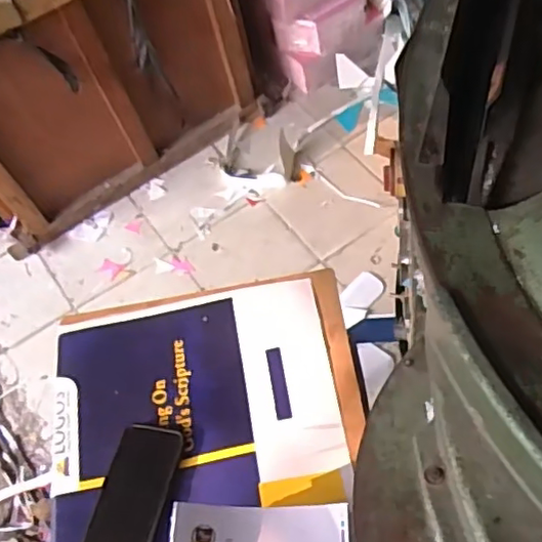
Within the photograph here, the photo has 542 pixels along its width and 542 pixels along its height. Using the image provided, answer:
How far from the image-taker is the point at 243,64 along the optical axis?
1973mm

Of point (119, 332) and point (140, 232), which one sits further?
point (140, 232)

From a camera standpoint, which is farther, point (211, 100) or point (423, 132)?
point (211, 100)

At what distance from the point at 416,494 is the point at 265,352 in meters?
0.385

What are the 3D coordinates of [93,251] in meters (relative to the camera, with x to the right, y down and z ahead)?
(-0.499, -0.045, 1.912)

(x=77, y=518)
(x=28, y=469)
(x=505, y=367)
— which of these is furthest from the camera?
(x=28, y=469)

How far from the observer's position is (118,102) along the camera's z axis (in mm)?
1814

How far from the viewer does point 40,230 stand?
75.82 inches

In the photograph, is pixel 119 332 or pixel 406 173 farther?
pixel 119 332

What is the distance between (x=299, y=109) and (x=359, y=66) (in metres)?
0.259

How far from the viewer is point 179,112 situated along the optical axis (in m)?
1.960

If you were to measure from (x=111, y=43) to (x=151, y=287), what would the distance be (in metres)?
0.615

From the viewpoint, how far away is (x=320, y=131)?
80.50 inches

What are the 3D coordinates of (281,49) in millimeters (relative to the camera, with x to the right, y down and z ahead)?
(46, -689, 2108)

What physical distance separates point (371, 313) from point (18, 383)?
37.07 inches

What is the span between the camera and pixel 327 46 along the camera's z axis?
2.088 metres

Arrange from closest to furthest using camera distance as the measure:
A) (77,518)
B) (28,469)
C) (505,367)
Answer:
(505,367), (77,518), (28,469)

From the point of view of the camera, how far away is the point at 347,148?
1.987 meters

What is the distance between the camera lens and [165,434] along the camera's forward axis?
0.822 metres

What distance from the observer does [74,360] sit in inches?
36.45

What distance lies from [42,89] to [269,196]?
63.6 centimetres

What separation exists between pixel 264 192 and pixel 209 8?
496 millimetres

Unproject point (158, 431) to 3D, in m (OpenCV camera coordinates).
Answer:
(-0.146, 0.213, 0.827)
